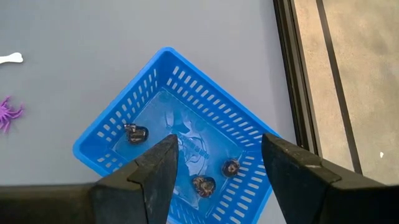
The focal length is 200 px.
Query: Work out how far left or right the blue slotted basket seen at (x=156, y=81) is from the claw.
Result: Approximately 2.1 inches to the left.
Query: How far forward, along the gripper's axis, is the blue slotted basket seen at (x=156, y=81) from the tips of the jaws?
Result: The blue slotted basket seen at (x=156, y=81) is 4.0 inches ahead.
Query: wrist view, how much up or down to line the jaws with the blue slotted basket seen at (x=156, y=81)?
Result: 0.5 inches up.
